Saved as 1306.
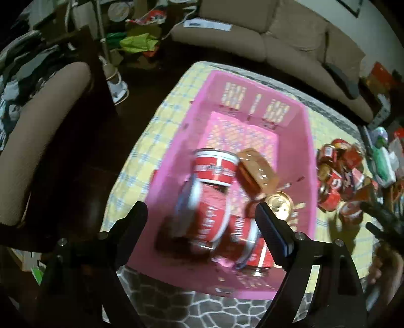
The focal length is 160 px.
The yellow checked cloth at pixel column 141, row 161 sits 0.258 metres from the camera.
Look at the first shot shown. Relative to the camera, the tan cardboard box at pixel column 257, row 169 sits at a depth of 0.225 metres.
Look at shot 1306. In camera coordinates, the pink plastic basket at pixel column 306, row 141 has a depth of 0.211 metres.
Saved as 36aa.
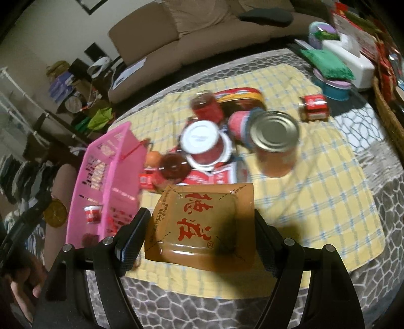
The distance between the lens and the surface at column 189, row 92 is 0.444 metres.
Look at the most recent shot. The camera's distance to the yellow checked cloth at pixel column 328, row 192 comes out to 0.183 metres.
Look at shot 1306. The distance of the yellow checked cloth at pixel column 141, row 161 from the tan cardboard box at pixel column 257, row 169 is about 0.192 metres.
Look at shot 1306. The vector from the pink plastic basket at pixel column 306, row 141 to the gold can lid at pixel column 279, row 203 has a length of 0.114 metres.
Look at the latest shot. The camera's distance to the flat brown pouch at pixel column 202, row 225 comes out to 0.094 metres.
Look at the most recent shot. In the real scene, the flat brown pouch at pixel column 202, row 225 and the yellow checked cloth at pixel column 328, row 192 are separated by 0.223 metres, point to point.
